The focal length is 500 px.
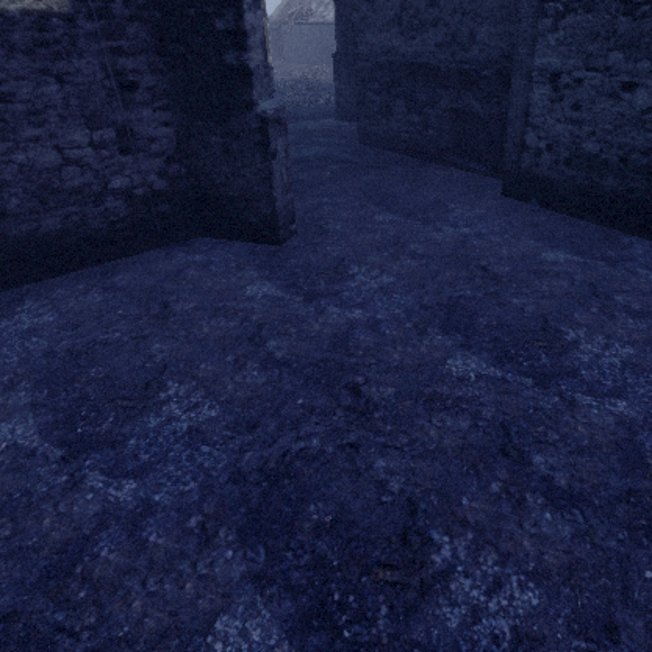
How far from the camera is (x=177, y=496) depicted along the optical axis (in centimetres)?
459

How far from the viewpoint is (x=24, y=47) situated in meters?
6.83

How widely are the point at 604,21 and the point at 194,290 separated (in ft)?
25.2

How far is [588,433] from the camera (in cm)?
462

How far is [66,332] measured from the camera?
698 centimetres

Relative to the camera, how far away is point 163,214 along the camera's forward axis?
8.82m

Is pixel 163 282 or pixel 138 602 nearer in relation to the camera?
pixel 138 602

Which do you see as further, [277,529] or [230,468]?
[230,468]

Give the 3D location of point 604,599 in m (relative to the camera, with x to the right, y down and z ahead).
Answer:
(1.92, 1.86, 3.44)

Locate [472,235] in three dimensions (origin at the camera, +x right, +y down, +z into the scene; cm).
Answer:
(264, -164, 856)

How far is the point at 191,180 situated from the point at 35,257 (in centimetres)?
262

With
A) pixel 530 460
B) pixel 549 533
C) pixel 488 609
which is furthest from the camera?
pixel 530 460

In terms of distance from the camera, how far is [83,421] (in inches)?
217

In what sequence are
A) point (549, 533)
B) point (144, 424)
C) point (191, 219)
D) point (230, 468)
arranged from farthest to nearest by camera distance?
point (191, 219) → point (144, 424) → point (230, 468) → point (549, 533)

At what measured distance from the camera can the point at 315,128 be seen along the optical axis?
16.8 meters

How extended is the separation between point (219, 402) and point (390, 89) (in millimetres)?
10487

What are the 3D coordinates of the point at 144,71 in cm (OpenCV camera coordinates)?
(-274, -393, 766)

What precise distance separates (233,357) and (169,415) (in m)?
1.03

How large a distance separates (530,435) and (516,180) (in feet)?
22.0

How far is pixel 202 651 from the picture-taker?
3.56m

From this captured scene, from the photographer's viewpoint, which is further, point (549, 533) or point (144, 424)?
point (144, 424)

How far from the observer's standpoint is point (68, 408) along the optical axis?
5690mm

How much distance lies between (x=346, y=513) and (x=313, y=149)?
12.2 metres
